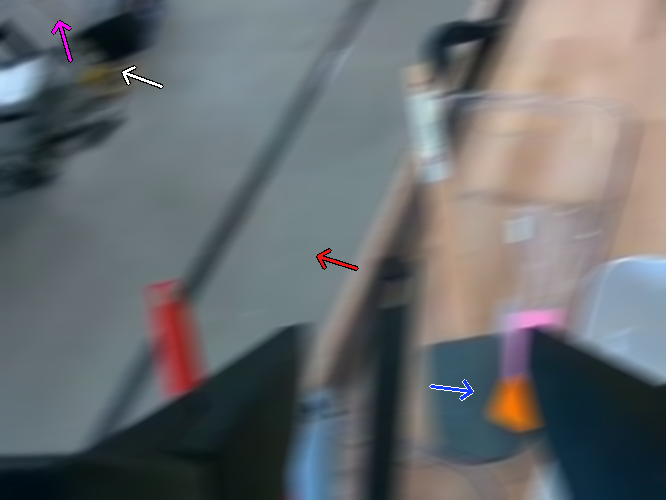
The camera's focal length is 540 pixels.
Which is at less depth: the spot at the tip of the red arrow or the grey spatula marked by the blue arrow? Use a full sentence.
The grey spatula marked by the blue arrow sits closer.
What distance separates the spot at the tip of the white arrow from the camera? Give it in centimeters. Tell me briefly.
That's 286.7 centimetres.
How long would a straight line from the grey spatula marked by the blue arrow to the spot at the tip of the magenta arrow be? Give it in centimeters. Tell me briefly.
It comes to 362.4 centimetres.
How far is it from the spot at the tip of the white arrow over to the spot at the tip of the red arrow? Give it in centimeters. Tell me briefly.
186.3 centimetres
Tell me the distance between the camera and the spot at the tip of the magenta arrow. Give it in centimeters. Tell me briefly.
Its depth is about 323.0 centimetres.
